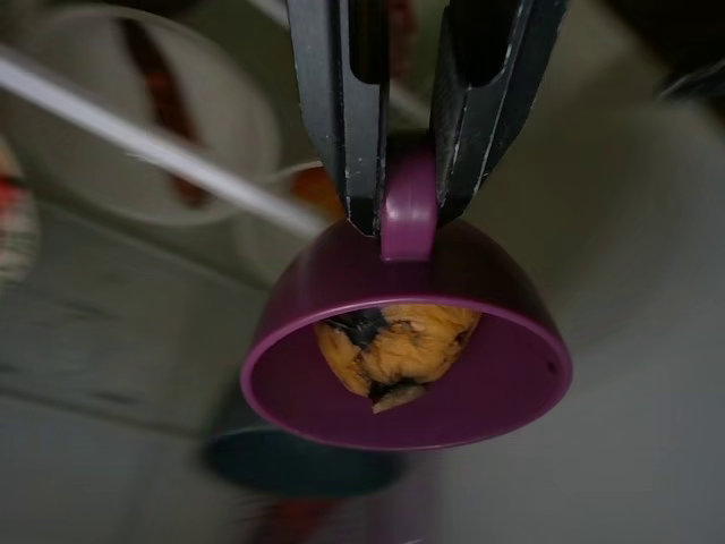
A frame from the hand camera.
### what is distance of point (x=335, y=135) to the camera
(Unit: centimeters) Roughly is fine. Spell it out.
eight centimetres

### What's the z-distance of point (x=424, y=270) from the camera? (Unit: centimeters) Roughly is fine. Spell it out.
ten centimetres

### If I'm looking through this camera, how far away is point (x=441, y=193)? (Unit: centimeters) Roughly is fine. Spell it out.
nine centimetres

### point (x=549, y=343) further from lens than point (x=320, y=25)
Write 1 for yes and 0 for no.
1

### I'd like the distance from the camera to point (x=346, y=282). (Unit: centimeters) Roughly is fine. Spell it out.
ten centimetres

### If I'm looking through this camera, how far away is point (x=165, y=105)? (Unit: centimeters) Roughly is fine. Spell it out.
twenty-six centimetres

### If I drew a straight line from point (x=549, y=343) to point (x=320, y=25), how long would it be? (Unit: centimeters) Roughly is fine. Spell it out.
nine centimetres

